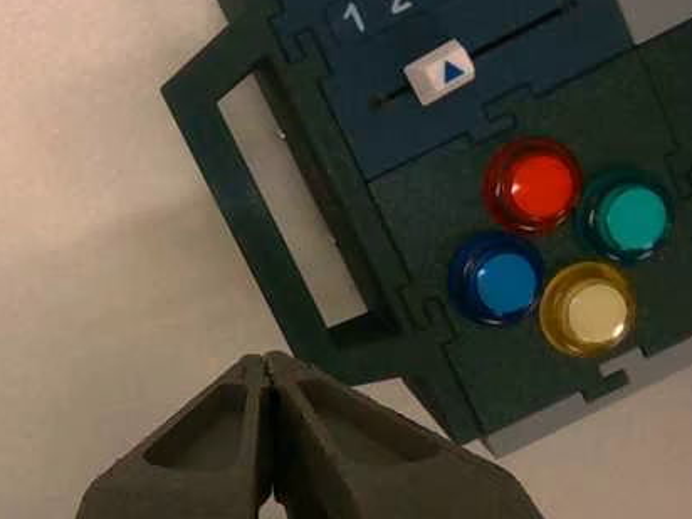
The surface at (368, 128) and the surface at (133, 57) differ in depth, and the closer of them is the surface at (368, 128).
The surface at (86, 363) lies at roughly 12 in from the camera.
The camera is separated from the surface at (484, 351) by 10 in.
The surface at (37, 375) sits 12 in from the camera.
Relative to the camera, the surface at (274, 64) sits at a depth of 9 in.
